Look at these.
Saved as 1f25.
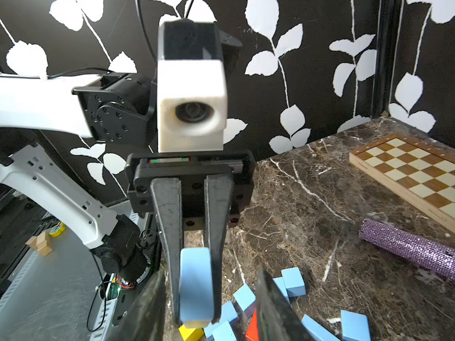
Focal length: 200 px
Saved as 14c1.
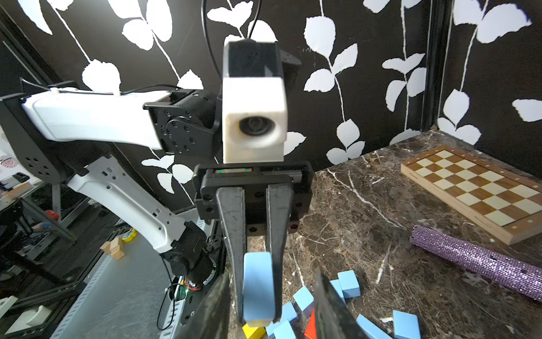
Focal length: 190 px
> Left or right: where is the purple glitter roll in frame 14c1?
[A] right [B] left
A
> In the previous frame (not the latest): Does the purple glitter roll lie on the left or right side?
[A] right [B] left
A
